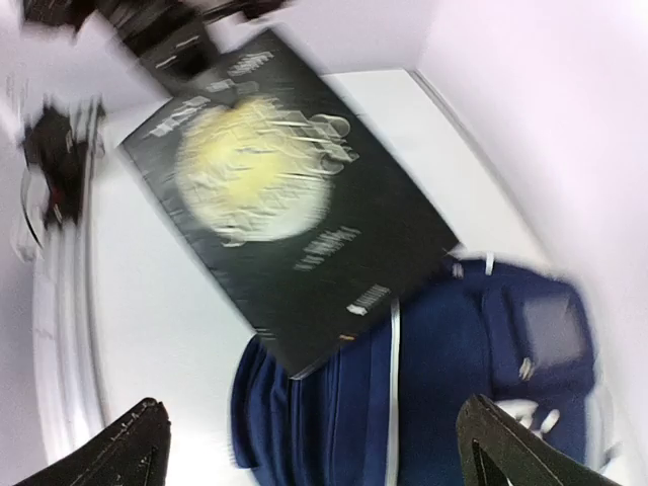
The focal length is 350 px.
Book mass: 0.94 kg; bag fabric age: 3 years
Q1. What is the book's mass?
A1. The book's mass is 0.94 kg.

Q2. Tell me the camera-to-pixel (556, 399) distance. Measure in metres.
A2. The camera is 0.299 metres from pixel (556, 399).

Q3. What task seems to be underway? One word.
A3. Packing

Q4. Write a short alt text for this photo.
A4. A dark book with a pale yellow circle on its cover is held above a navy blue bag on a white surface.

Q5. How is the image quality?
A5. The image is brightly lit and washed out in places, with noticeable blur.

